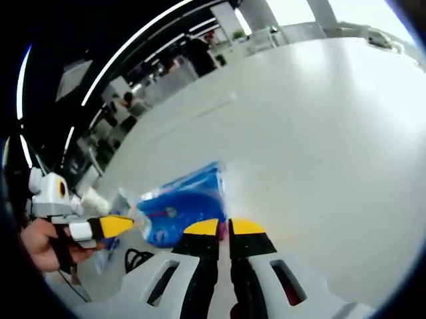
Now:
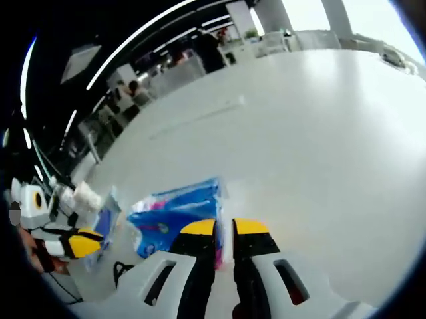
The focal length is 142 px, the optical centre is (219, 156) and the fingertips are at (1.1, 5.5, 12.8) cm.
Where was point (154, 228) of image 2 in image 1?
[162, 213]
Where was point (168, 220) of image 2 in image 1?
[176, 203]
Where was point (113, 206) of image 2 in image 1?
[122, 205]
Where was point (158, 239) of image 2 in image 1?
[166, 224]
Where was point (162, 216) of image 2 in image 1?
[170, 199]
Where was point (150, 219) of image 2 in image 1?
[159, 205]
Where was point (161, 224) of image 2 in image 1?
[169, 208]
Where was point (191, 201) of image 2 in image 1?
[196, 180]
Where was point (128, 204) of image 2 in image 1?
[137, 197]
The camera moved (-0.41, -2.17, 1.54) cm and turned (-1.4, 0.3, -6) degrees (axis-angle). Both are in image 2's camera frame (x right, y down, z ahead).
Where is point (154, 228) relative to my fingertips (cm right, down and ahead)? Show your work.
In image 1: (162, 213)
Lens distortion: too large to triangulate
Depth ≈ 14.3 cm
Right of the camera ≈ -8.0 cm
Down from the camera ≈ 8.8 cm
From the fingertips = (right, down, depth) - fingertips = (-8.0, 8.8, 14.3) - (1.1, 5.5, 12.8) = (-9.1, 3.3, 1.5) cm
Between the fingers? no
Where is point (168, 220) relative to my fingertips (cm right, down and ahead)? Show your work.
In image 1: (176, 203)
Lens distortion: too large to triangulate
Depth ≈ 14.0 cm
Right of the camera ≈ -5.7 cm
Down from the camera ≈ 7.3 cm
From the fingertips = (right, down, depth) - fingertips = (-5.7, 7.3, 14.0) - (1.1, 5.5, 12.8) = (-6.8, 1.8, 1.2) cm
Between the fingers? no
